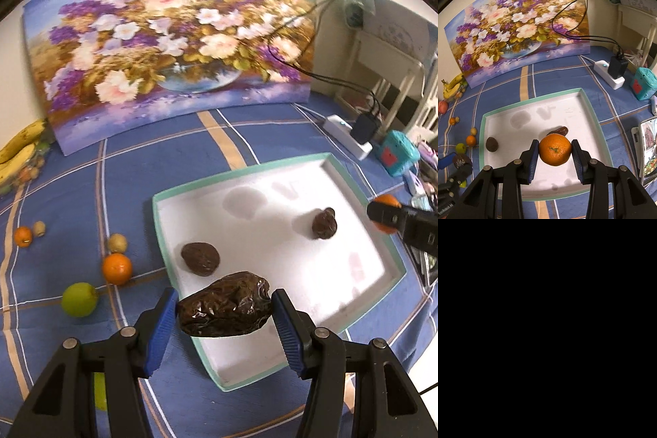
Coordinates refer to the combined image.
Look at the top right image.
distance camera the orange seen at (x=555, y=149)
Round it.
Roughly 10 centimeters.

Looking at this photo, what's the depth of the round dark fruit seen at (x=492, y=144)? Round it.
Roughly 21 centimeters.

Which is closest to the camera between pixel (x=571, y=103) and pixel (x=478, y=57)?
Pixel (x=571, y=103).

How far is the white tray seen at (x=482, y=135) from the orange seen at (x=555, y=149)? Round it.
Roughly 24 centimeters.

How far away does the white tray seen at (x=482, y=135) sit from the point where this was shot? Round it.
Roughly 24 centimeters.

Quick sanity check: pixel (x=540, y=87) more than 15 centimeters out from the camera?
Yes.

